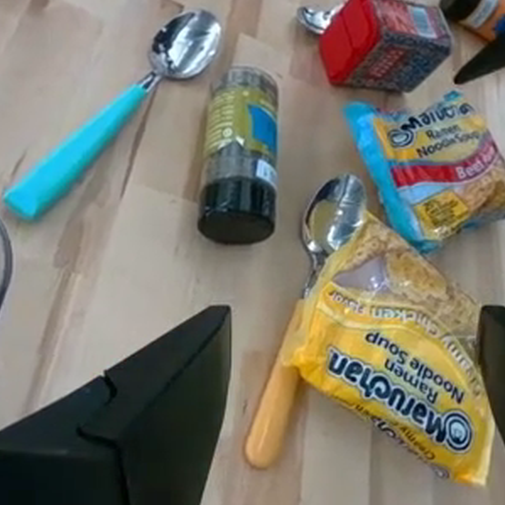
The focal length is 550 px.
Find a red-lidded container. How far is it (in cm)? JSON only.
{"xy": [385, 39], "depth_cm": 39.7}
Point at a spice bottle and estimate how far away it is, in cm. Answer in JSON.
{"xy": [235, 220], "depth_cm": 30.1}
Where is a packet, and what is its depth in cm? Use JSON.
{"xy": [431, 156], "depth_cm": 39.9}
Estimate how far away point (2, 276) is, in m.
0.261
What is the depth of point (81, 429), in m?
0.060
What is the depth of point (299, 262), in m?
0.352
